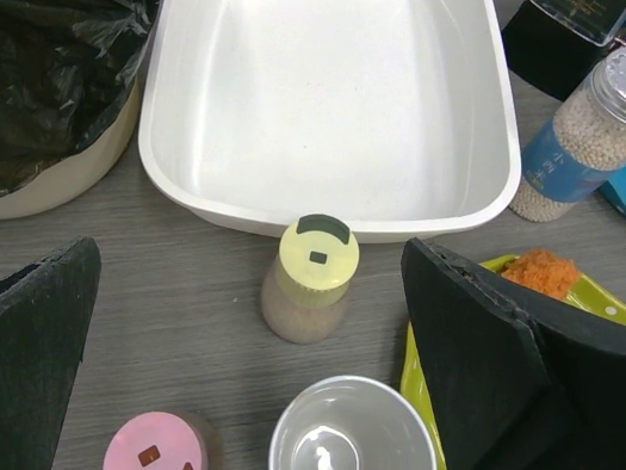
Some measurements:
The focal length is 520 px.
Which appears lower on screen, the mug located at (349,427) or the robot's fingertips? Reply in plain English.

The mug located at (349,427) is lower in the picture.

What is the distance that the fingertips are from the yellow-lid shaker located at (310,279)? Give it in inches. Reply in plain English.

About 5.7 in from the yellow-lid shaker located at (310,279).

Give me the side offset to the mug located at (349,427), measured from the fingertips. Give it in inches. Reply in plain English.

Close to 2.2 in to the right.

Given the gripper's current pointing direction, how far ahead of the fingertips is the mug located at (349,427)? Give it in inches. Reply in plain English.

About 0.4 in along the axis.

